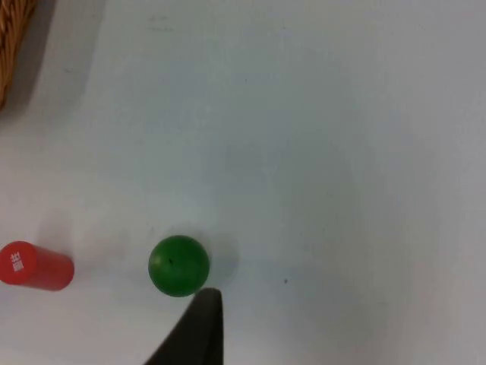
If a sheet slid horizontally across the camera's lens and covered the green ball at (179, 258) before the red cylinder at (29, 265), which side did it come in from, left or right?
Answer: right
If this image were split down the middle into two tiles, which tile would hold the red cylinder at (29, 265), left or right?
Answer: left
